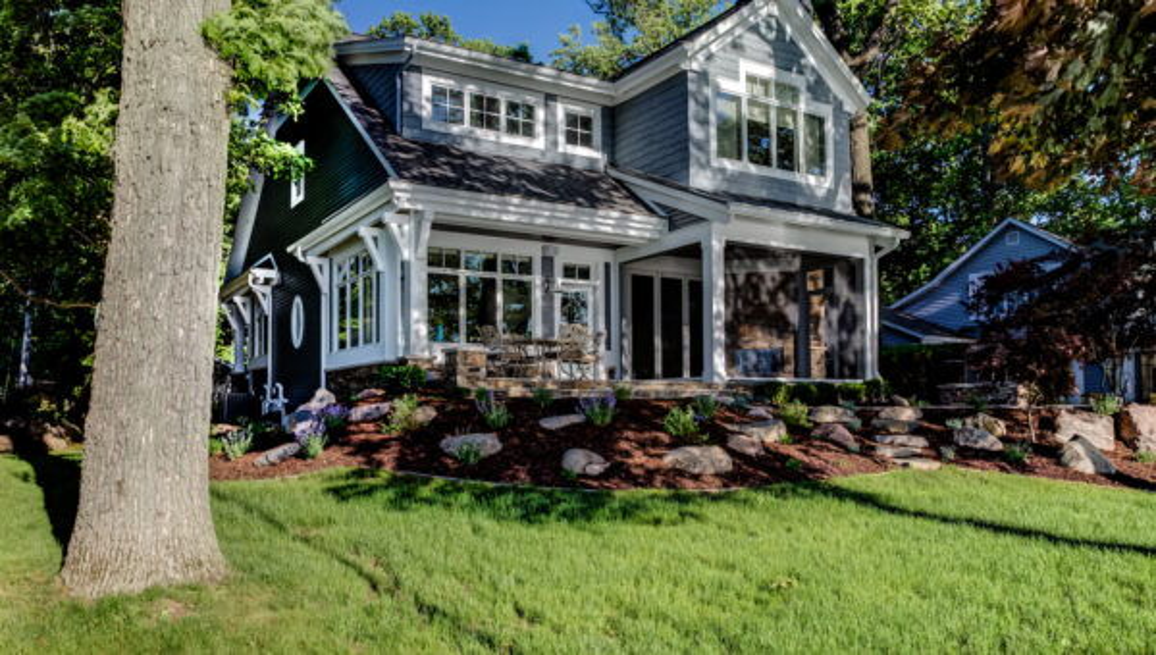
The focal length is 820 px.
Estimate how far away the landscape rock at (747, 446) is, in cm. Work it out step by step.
Edge pixels: (726, 441), (765, 450)
Real size ≈ 38.7 cm
Size in pixels = √((765 - 726)² + (450 - 441)²) = 40 px
Distance = focal length × real size / size in pixels = 820 × 38.7 / 40 = 793.4 cm
